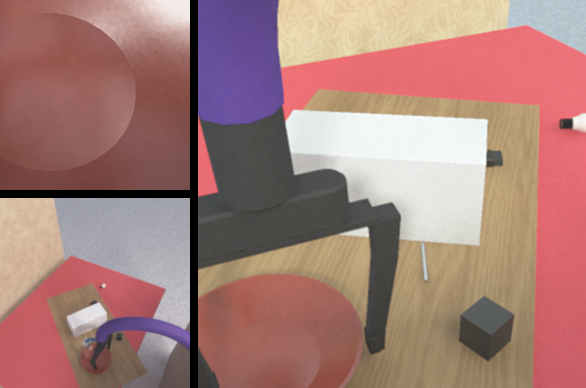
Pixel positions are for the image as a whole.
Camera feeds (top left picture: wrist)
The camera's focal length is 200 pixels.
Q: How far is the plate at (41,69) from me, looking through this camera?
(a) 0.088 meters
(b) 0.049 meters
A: (a) 0.088 meters
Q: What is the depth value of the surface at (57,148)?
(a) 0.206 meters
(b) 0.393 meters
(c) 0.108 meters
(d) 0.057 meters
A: (c) 0.108 meters
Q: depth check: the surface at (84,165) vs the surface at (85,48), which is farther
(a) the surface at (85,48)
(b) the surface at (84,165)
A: (b) the surface at (84,165)
